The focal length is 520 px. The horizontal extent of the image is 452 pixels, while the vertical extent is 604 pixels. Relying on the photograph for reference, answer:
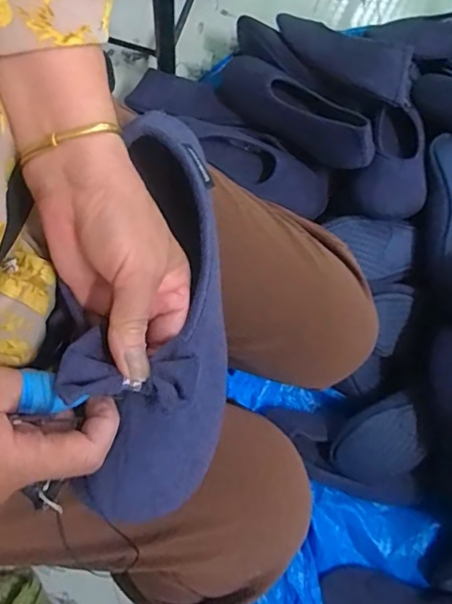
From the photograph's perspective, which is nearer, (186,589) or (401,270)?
(186,589)

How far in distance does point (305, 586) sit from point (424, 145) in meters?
0.622

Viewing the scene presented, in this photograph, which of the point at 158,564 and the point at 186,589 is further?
the point at 186,589

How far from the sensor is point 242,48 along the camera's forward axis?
0.805 meters

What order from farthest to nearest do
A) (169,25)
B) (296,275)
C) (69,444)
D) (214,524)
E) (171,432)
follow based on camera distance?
(169,25) > (296,275) > (214,524) > (171,432) > (69,444)

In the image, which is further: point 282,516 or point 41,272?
point 282,516

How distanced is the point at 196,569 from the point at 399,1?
1.050 m

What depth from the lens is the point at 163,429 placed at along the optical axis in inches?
11.23

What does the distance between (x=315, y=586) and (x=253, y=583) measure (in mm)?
421

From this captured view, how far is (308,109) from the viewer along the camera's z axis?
0.736 metres

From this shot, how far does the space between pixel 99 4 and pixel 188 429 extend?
0.783ft

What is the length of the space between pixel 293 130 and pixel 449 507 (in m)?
0.557

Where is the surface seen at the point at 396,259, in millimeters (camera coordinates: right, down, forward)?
(235, -62, 748)

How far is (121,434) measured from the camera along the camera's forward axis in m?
0.280

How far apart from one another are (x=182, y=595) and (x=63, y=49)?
0.371 meters

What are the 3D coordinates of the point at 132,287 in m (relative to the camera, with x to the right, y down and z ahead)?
(-0.049, -0.008, 0.263)

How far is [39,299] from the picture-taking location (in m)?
0.298

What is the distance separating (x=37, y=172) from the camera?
26.4 centimetres

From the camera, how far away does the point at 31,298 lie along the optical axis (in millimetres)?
295

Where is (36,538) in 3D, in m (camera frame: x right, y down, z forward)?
(-0.120, 0.147, 0.329)

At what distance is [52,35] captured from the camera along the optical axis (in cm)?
24.0

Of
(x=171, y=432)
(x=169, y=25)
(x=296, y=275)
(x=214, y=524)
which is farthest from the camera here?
(x=169, y=25)

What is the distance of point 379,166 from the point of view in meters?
0.729
